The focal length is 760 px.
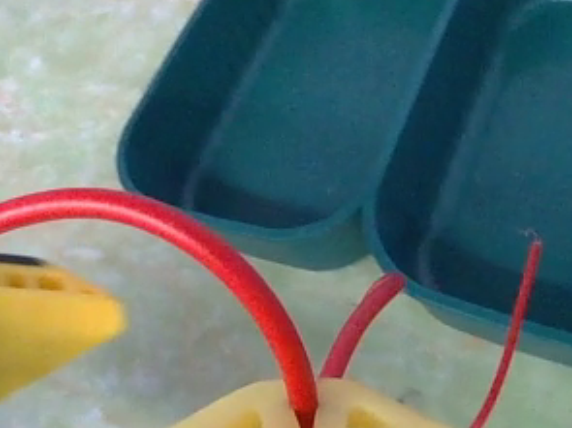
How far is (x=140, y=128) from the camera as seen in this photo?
43.9 cm

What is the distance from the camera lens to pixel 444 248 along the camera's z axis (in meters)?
0.40

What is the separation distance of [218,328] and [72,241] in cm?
13.1

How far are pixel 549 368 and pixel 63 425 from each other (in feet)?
0.85

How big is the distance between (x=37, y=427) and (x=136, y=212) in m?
0.39

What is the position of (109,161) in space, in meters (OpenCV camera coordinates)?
(-0.122, -0.037, 0.521)

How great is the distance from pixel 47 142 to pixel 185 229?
0.50 meters

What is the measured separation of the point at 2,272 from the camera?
278mm

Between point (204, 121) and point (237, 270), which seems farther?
point (204, 121)

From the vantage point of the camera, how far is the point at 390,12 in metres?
0.49

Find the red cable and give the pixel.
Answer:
(109, 204)

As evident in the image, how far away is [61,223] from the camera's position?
50.8 cm

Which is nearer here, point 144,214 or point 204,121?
point 144,214

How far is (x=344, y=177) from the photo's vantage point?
1.455ft

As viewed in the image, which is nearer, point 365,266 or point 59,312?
point 59,312

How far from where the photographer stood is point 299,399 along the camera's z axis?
85 mm

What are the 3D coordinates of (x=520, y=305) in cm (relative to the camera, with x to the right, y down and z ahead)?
(10.3, 3.9, 33.6)

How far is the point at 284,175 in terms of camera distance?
18.06 inches
